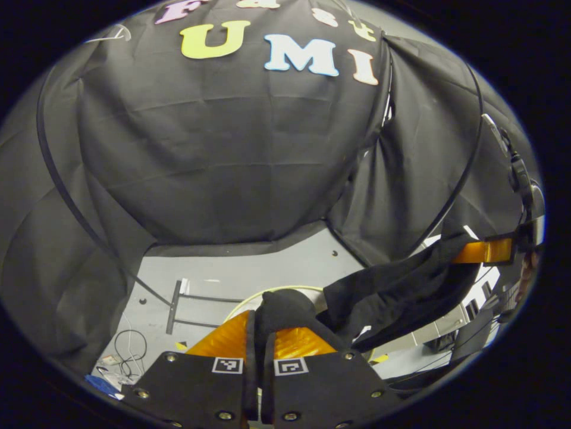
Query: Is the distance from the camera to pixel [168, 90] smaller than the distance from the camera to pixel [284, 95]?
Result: Yes.
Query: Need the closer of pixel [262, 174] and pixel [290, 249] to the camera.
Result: pixel [262, 174]
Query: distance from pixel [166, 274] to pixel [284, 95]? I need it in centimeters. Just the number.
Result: 131.9
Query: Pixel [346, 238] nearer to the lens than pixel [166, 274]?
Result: No.
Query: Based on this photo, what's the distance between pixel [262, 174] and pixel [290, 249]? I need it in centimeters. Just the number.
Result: 59.8
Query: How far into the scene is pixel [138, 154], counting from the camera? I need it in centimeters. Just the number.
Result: 65.6
